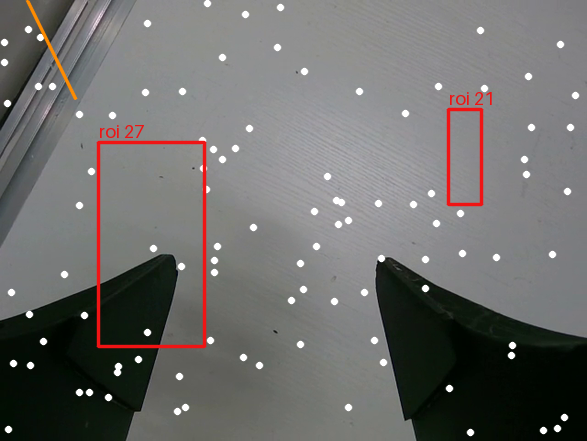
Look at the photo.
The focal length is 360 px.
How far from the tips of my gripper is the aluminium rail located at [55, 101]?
10.6 inches

